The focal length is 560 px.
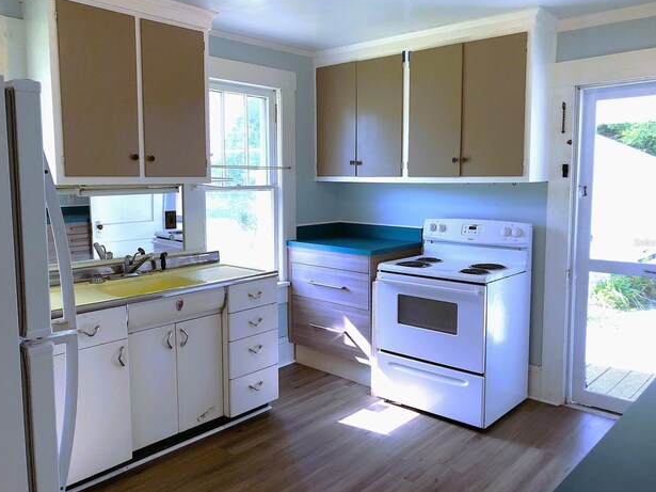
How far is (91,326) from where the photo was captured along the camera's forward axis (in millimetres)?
2421

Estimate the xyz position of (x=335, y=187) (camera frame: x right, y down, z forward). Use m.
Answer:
(0.06, -0.46, 4.38)

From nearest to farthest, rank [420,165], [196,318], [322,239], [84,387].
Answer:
[84,387]
[196,318]
[420,165]
[322,239]

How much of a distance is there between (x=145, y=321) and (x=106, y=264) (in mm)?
568

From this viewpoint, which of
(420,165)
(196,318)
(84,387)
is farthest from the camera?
(420,165)

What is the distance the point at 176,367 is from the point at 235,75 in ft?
6.13

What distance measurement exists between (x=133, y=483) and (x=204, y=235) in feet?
4.91

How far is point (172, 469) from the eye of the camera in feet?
8.83

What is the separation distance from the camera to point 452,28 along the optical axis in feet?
10.9

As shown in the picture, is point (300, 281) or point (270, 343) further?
point (300, 281)

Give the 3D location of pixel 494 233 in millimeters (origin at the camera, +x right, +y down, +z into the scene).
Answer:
(1031, -79, 3450)

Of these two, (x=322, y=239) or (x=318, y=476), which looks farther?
(x=322, y=239)

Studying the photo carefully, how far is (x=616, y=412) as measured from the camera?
321 centimetres

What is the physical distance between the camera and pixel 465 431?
3.04 m

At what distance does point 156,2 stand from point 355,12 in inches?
41.2

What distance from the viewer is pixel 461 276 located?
9.88 ft

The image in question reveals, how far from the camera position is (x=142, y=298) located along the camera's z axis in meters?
2.61

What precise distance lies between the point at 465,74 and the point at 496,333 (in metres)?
1.51

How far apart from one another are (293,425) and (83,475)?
1.11 meters

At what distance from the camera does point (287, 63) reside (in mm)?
3933

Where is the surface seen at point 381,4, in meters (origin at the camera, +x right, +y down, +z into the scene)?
(0.28, -1.26, 2.91)

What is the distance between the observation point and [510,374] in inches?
127
